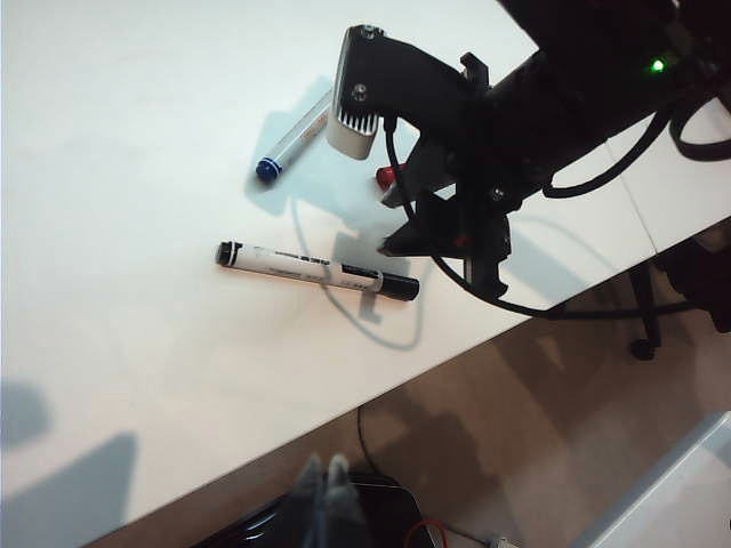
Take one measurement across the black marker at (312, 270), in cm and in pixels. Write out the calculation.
Physical size ≈ 14.4 cm
Endpoints: (219, 252), (417, 291)
Size in the image = √((417 - 219)² + (291 - 252)²) = 202 px
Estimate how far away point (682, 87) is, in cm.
21.8
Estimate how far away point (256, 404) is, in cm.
31.8
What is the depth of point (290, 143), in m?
0.372
